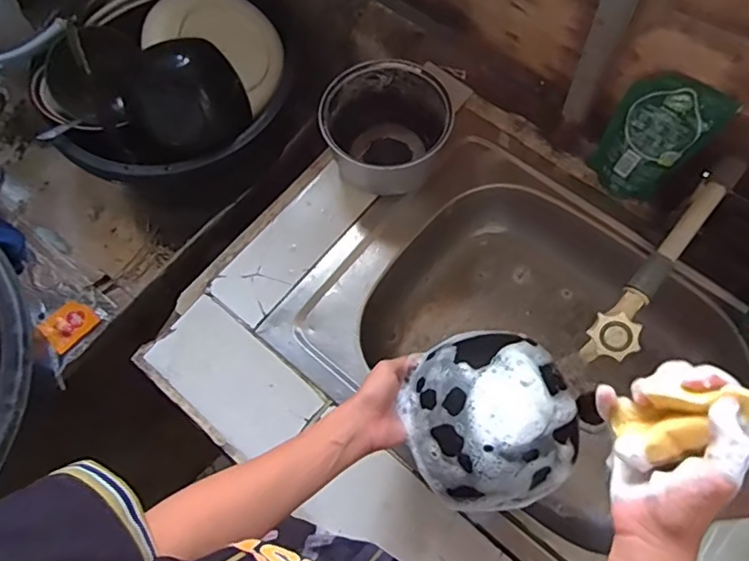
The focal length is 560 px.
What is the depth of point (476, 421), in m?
0.527
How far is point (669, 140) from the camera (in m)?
0.708
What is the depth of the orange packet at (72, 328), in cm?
93.1
